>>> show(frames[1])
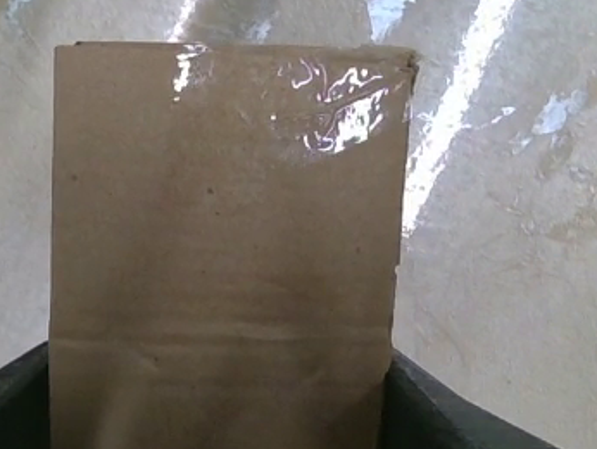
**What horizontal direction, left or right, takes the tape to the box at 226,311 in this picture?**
Left

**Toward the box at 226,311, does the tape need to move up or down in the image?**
Down

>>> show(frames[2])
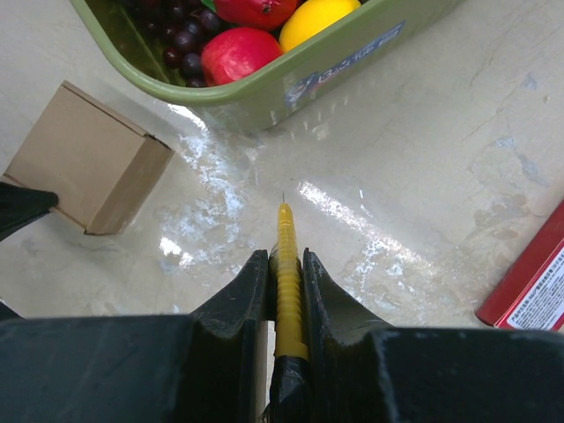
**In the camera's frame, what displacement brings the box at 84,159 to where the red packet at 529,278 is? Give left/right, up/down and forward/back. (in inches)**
Right: 16.5 inches / down: 4.4 inches / forward: 0.0 inches

